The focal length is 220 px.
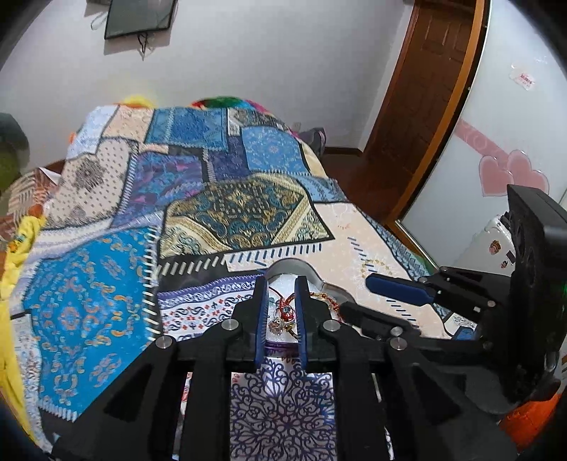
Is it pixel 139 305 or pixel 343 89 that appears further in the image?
pixel 343 89

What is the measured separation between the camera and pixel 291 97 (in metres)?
1.439

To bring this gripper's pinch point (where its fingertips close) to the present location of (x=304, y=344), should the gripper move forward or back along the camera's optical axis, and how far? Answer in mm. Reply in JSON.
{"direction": "back", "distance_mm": 57}

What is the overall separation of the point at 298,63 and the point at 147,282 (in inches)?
64.25

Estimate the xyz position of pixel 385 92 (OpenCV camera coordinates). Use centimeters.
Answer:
(96.8, -130.0, 162.4)

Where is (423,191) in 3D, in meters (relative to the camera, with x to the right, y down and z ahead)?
(0.805, -0.214, 1.061)

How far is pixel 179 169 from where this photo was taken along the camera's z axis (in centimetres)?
43.8

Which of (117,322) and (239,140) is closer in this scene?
(117,322)

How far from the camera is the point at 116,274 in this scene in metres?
0.200

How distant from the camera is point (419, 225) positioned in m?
1.131

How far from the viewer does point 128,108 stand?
495mm

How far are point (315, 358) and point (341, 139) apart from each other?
2.224m

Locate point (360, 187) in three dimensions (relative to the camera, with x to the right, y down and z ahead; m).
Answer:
(0.654, -0.349, 1.759)

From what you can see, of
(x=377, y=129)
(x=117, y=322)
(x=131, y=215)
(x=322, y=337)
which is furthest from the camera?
(x=377, y=129)

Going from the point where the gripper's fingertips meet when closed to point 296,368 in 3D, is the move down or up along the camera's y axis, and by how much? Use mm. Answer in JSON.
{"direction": "down", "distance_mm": 92}

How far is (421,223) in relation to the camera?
3.649 feet

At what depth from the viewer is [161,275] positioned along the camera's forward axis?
0.680 feet

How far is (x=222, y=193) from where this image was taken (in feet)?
1.003

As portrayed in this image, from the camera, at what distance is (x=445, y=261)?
97.1cm

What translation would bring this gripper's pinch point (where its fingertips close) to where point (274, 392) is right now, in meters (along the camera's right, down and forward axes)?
(-0.008, 0.105, 0.018)

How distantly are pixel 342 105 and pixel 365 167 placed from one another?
0.686 meters

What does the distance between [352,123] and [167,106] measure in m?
1.643

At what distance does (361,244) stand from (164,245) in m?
0.272

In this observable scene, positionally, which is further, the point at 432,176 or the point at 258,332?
the point at 432,176

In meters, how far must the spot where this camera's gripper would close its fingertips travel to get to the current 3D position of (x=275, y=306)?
0.074

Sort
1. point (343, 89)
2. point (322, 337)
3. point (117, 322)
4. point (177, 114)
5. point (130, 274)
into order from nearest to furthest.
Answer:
point (322, 337) < point (117, 322) < point (130, 274) < point (177, 114) < point (343, 89)

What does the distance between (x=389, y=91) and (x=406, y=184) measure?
0.914 metres
